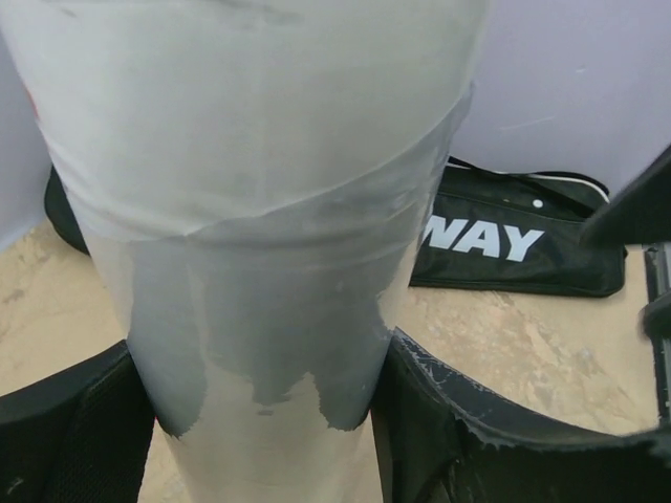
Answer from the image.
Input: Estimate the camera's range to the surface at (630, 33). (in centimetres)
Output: Roughly 49.6 centimetres
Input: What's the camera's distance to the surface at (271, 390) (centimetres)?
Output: Roughly 8.8 centimetres
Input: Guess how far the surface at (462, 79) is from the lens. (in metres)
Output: Roughly 0.067 metres
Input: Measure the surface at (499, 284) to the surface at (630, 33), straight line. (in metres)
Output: Roughly 0.296 metres
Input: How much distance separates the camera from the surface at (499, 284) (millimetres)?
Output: Roughly 506 millimetres
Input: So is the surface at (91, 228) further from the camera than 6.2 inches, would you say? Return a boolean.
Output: False
